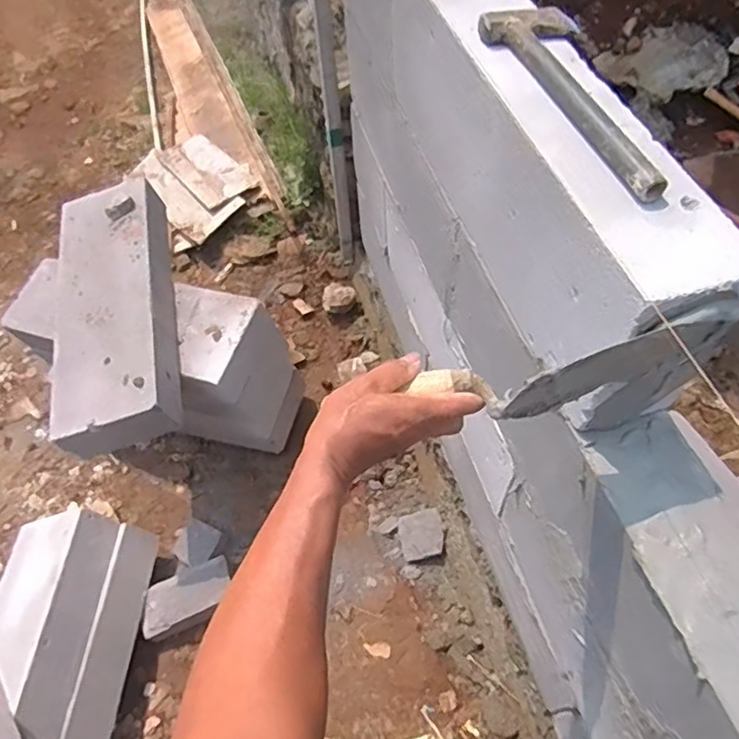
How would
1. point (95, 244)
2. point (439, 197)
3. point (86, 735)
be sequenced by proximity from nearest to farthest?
point (439, 197), point (86, 735), point (95, 244)

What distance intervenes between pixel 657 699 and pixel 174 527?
3.705 ft

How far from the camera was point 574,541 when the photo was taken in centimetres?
63.7

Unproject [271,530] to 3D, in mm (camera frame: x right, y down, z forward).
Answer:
(-67, 110, 403)

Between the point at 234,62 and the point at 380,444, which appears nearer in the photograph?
the point at 380,444

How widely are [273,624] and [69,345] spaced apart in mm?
928

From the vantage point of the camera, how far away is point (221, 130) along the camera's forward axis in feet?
7.020

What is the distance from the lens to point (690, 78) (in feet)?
4.834

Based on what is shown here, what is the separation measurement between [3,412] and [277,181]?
3.495 ft

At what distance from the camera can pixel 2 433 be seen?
1.616 meters

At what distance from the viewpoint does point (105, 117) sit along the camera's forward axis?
97.56 inches

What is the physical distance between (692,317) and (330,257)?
4.578 ft

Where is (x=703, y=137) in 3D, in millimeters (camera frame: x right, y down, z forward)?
(846, -587, 1477)

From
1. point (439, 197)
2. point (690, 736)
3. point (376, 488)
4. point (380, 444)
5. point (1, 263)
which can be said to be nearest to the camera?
point (380, 444)

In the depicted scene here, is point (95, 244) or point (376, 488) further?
point (376, 488)

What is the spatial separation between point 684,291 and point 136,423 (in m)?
0.877

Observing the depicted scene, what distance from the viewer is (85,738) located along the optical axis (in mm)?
1058

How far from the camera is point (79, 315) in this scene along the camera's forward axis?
113.2 cm

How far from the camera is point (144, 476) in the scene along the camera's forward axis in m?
1.471

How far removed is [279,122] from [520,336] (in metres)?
1.718

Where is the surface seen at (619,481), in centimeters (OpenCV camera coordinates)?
(22.9, 10.2, 53.7)

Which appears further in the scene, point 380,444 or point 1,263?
point 1,263

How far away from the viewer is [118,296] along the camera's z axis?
1.124m
